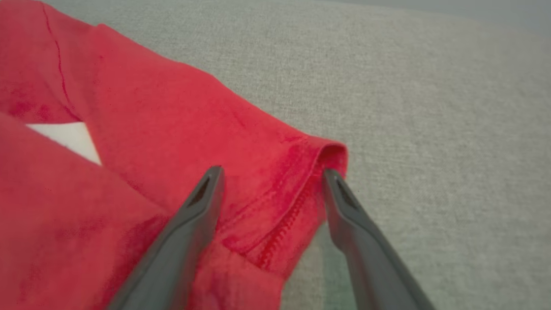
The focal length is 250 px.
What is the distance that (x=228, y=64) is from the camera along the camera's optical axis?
6.12 inches

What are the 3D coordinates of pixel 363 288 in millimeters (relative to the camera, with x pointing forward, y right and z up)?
(65, 23, -36)

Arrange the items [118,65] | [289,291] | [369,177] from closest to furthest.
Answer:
[289,291]
[369,177]
[118,65]

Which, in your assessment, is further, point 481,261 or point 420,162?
point 420,162

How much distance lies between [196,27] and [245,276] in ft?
0.568

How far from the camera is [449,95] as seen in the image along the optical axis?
0.152 m

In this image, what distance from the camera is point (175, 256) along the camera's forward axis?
0.222 feet

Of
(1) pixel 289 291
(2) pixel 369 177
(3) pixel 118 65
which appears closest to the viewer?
(1) pixel 289 291

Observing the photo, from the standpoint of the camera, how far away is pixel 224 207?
0.100m

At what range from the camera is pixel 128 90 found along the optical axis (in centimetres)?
12.8

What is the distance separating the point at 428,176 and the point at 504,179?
0.133 ft

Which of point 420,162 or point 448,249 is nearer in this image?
point 448,249

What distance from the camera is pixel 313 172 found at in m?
0.110

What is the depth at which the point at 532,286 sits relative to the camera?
0.297 ft

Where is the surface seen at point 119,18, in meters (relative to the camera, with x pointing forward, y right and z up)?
(0.186, -0.118, 0.103)

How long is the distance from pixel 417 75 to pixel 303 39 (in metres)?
0.081

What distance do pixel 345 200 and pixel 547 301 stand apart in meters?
0.090

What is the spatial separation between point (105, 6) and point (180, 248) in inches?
8.88

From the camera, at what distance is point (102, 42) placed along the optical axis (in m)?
0.142

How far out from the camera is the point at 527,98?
0.158 m

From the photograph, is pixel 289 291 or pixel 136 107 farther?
pixel 136 107

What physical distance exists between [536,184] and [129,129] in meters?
0.201

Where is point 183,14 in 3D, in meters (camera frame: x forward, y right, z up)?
(0.196, -0.072, 0.111)
